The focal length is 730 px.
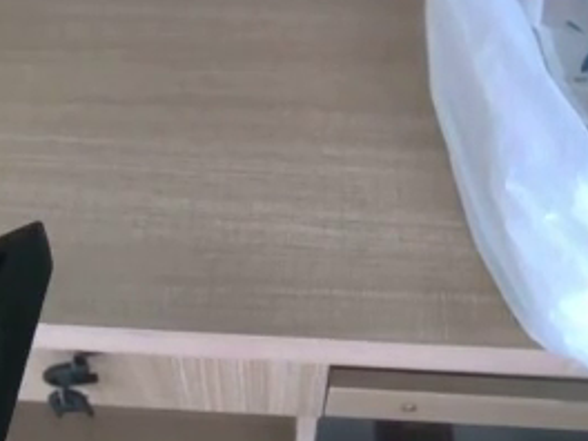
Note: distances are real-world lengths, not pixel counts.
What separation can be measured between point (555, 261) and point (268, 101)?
8.62 inches

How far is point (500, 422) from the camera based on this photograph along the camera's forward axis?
0.492 metres

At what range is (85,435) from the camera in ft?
2.876

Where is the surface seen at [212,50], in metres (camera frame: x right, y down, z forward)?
(-0.055, -0.111, 0.501)

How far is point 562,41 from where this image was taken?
51.3 cm

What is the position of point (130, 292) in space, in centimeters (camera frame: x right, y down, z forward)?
(-8.6, 3.8, 38.4)

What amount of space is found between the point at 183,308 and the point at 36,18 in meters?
0.257

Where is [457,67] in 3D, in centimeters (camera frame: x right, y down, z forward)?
(8.0, -7.5, 38.5)

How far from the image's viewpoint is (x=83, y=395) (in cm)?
43.1

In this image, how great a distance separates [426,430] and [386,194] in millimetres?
718

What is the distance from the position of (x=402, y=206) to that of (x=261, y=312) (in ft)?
0.348

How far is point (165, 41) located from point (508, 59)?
0.819 feet

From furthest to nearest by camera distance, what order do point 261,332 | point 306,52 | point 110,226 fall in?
point 306,52
point 110,226
point 261,332

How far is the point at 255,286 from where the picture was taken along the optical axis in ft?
1.277

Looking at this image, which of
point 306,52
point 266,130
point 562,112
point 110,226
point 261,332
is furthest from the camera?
point 306,52

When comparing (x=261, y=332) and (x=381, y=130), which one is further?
(x=381, y=130)

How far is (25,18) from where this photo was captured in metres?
0.514

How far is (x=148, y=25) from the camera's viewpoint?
0.513 m

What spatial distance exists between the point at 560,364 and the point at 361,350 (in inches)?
4.03

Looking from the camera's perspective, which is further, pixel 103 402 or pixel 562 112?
pixel 103 402

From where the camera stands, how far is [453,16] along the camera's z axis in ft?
1.254

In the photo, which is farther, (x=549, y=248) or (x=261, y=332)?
(x=261, y=332)

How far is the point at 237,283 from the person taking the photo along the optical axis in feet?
1.279
